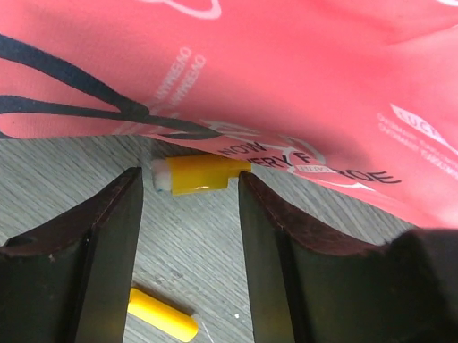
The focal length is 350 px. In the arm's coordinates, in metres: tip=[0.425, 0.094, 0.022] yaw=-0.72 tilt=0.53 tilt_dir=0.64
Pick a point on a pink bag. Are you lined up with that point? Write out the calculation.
Pink bag: at (306, 50)
Where the gripper would land: (189, 177)
Gap right in the image ≈ 0.018 m
Gap up in the image ≈ 0.061 m
Image right, in the arm's axes = (cos(yaw), sin(yaw)) = (cos(-0.72), sin(-0.72)) = (0.752, -0.659)
Image up, in the arm's axes = (-sin(yaw), cos(yaw)) = (0.659, 0.752)
Move = gap right × image right + gap up × image up = 0.018 × (0.752, -0.659) + 0.061 × (0.659, 0.752) = (0.054, 0.034) m
Target = tip + move = (0.425, 0.094) + (0.054, 0.034) = (0.479, 0.128) m
Length of the move = √(0.054² + 0.034²) = 0.064 m
Lined up (within 0.02 m)? 0.064 ≥ 0.02, so no
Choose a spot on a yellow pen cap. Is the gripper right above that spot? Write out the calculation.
Yellow pen cap: at (156, 313)
Where the gripper would land: (189, 177)
Gap right in the image ≈ -0.015 m
Gap up in the image ≈ -0.077 m
Image right, in the arm's axes = (cos(yaw), sin(yaw)) = (cos(-0.72), sin(-0.72)) = (0.752, -0.659)
Image up, in the arm's axes = (-sin(yaw), cos(yaw)) = (0.659, 0.752)
Move = gap right × image right + gap up × image up = -0.015 × (0.752, -0.659) + (-0.077) × (0.659, 0.752) = (-0.062, -0.048) m
Target = tip + move = (0.425, 0.094) + (-0.062, -0.048) = (0.363, 0.046) m
Length of the move = √((-0.062)² + (-0.048)²) = 0.078 m
Lined up (within 0.02 m)? 0.078 ≥ 0.02, so no
